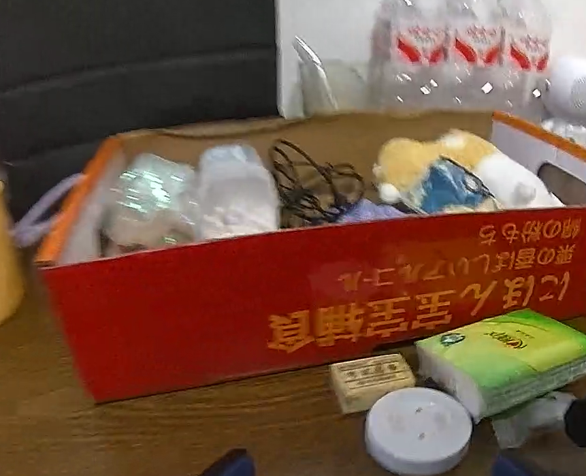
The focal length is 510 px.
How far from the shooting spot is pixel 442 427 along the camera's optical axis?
0.176 meters

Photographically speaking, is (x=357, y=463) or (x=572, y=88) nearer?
(x=357, y=463)

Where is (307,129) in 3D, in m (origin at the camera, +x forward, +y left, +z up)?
(0.407, -0.010, 0.088)

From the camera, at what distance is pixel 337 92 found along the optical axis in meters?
0.519

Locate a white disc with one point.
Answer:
(419, 432)

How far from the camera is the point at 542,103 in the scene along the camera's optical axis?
0.523 metres

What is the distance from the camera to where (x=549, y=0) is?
508 millimetres

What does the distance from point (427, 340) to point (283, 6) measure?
411mm

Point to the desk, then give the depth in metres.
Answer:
[3,455], 0.185 metres

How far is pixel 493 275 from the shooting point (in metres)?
0.223

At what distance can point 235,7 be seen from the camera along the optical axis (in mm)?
387

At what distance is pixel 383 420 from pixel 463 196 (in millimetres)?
196

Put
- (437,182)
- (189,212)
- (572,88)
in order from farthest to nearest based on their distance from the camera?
(572,88) > (437,182) > (189,212)

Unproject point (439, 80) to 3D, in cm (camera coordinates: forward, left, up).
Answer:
(49.1, -14.3, 16.5)

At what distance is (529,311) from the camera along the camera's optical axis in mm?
226

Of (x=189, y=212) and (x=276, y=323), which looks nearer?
(x=276, y=323)

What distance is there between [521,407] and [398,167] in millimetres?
216

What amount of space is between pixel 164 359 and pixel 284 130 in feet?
0.799

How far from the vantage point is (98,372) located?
8.01 inches
